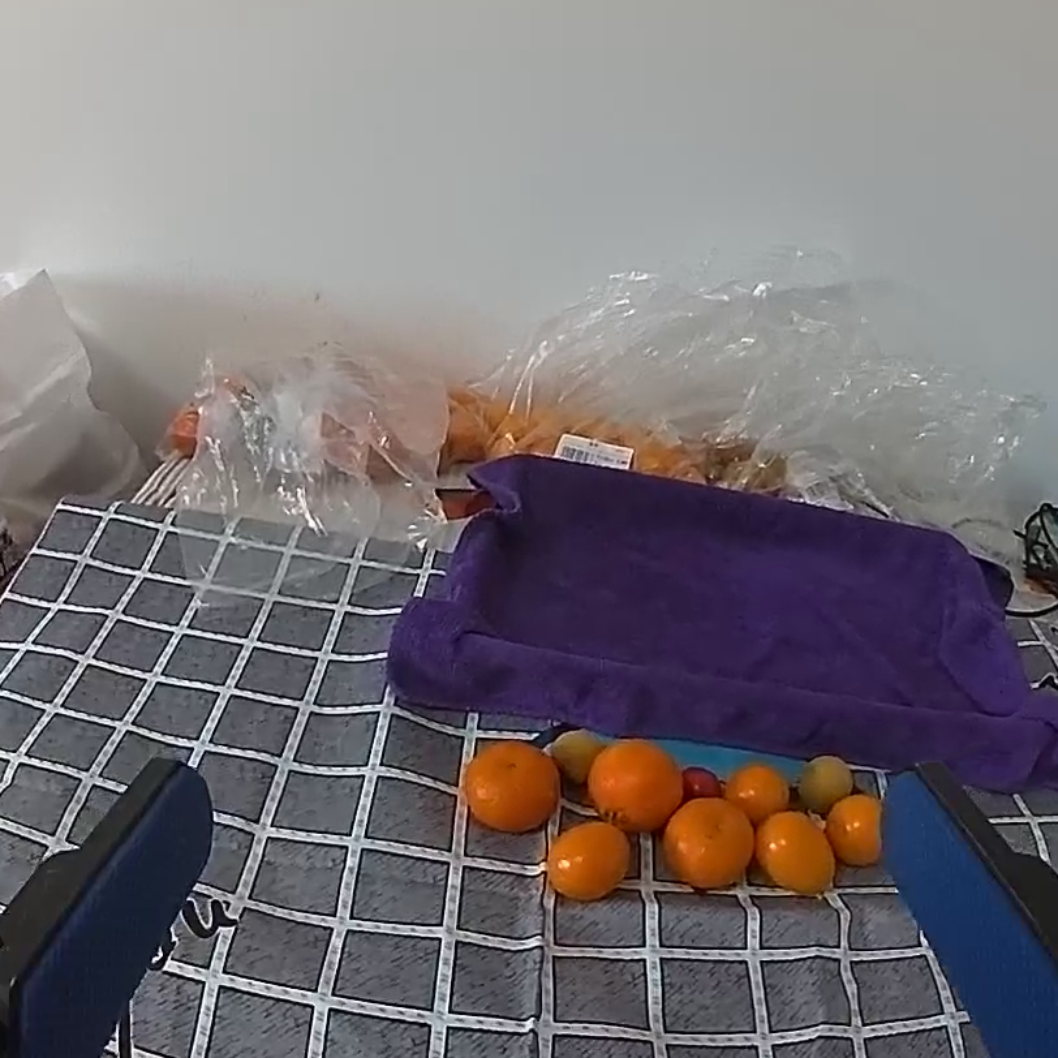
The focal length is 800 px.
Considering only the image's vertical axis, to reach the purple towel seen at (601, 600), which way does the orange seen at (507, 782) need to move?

up

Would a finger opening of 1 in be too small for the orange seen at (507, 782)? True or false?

true

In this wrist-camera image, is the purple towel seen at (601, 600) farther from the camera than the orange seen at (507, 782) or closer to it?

farther

